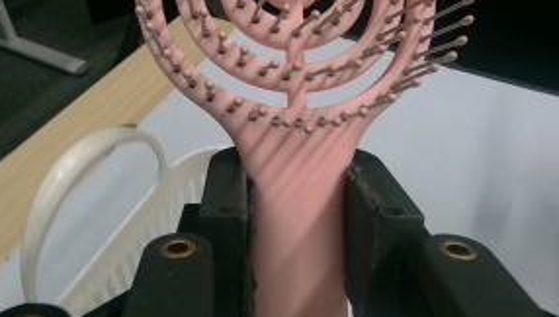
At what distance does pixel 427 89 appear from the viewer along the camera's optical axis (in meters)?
0.459

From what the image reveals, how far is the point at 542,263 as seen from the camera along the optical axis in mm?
327

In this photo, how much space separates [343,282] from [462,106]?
39.7 centimetres

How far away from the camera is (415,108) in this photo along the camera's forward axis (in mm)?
436

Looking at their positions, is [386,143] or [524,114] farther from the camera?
[524,114]

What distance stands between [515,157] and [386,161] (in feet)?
0.400

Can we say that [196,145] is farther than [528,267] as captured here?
Yes

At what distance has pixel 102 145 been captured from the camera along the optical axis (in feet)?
0.523

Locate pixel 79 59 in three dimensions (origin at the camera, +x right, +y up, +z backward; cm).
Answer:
(-73.1, 36.0, -149.8)

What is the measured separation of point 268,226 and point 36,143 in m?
0.375

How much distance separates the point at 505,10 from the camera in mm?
500

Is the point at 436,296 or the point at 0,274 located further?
the point at 0,274

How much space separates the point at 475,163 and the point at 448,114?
0.213ft

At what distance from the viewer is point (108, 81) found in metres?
0.457

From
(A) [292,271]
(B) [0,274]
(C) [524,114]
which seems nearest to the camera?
(A) [292,271]

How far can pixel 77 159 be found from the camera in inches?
5.88

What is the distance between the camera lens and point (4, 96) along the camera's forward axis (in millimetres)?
1372

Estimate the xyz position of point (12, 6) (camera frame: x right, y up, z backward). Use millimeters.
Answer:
(-1156, 656, -1754)

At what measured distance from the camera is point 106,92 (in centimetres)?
44.3

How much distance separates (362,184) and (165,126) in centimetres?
32.8

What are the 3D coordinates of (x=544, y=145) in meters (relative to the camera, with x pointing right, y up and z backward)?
(0.249, 0.012, -0.413)

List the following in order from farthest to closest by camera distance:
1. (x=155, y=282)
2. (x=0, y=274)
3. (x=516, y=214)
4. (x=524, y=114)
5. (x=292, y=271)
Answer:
1. (x=524, y=114)
2. (x=516, y=214)
3. (x=0, y=274)
4. (x=292, y=271)
5. (x=155, y=282)

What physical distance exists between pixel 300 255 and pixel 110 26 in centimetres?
183.5
